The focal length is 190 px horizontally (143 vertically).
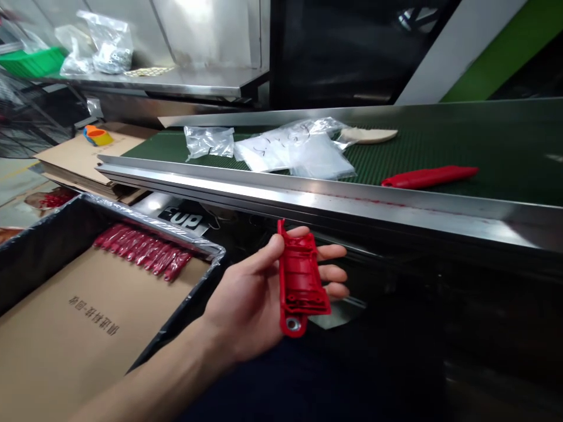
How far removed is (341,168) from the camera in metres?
0.366

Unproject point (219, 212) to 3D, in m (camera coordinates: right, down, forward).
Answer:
(-0.159, 0.004, 0.456)

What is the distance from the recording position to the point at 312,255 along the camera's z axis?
0.186m

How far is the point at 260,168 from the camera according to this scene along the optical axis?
37.6 cm

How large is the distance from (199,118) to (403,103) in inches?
23.56

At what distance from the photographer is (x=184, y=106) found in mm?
669

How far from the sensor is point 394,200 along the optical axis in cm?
29.5

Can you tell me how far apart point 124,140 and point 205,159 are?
654 millimetres

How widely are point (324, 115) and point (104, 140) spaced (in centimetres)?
91.2

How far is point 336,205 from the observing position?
302 mm

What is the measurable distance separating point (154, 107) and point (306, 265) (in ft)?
3.298

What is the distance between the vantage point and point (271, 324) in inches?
5.85

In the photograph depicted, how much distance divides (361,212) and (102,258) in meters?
0.719

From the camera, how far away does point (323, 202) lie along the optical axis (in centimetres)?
30.9

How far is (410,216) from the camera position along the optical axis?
0.281m

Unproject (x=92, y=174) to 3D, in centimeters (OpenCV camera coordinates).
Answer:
(-69.3, -18.2, 57.1)

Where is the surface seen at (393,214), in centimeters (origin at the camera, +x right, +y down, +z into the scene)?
(14.7, 0.6, 28.5)

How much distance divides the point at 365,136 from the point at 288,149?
0.149m
